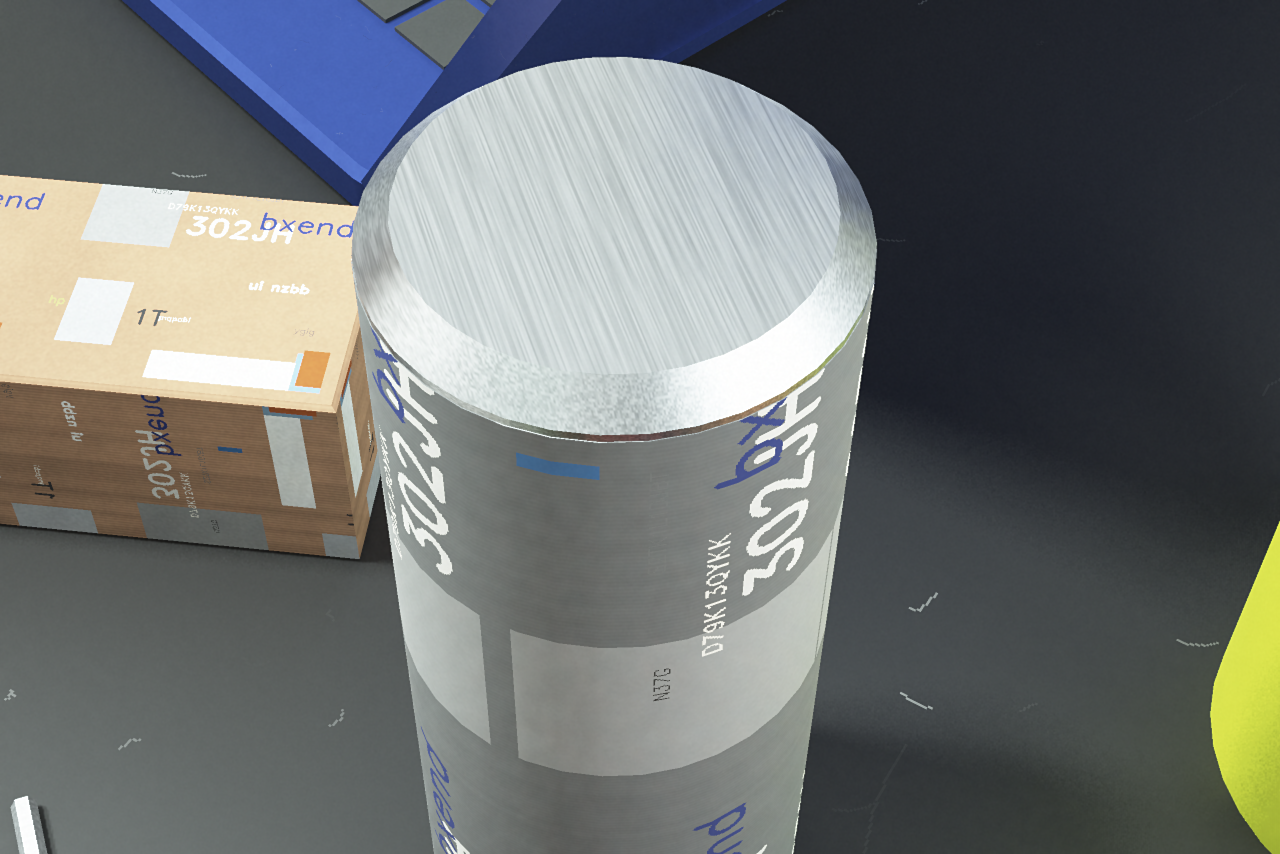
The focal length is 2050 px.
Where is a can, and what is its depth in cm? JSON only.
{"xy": [613, 450], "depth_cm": 19.2}
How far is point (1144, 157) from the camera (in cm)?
40.5
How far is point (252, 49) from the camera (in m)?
0.405
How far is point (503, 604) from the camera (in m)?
0.216
